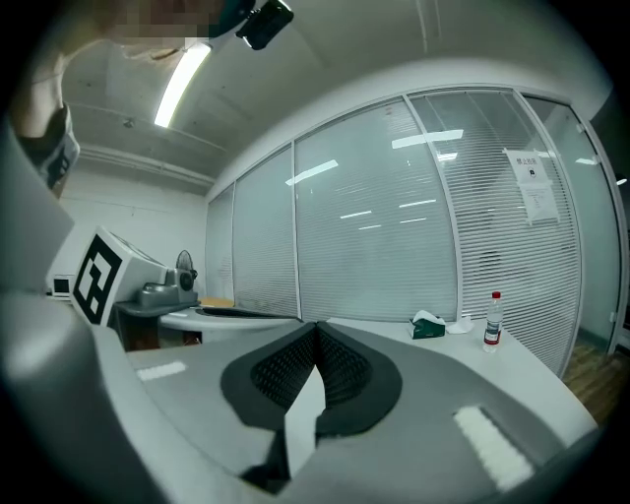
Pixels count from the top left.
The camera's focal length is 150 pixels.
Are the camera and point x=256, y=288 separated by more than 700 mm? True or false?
true
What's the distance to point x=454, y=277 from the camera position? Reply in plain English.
The distance between the lens and point x=454, y=277 is 62.4 cm.
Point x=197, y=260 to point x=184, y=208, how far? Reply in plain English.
The vector from point x=197, y=260 to point x=184, y=208 has a length of 98.2 cm.
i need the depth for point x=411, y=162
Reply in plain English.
From the viewpoint of this photo, point x=411, y=162 is 75.5 cm away.
